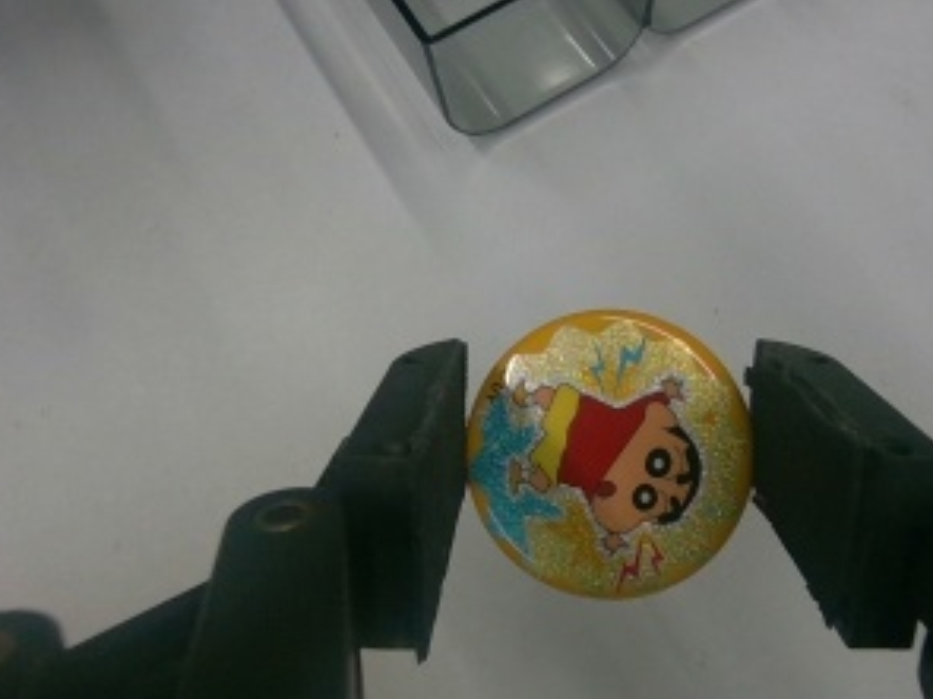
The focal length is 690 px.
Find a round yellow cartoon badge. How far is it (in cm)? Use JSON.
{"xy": [608, 434], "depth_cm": 8.7}
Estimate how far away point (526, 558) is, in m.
0.089
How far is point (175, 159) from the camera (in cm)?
18.8
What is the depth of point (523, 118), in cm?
18.6
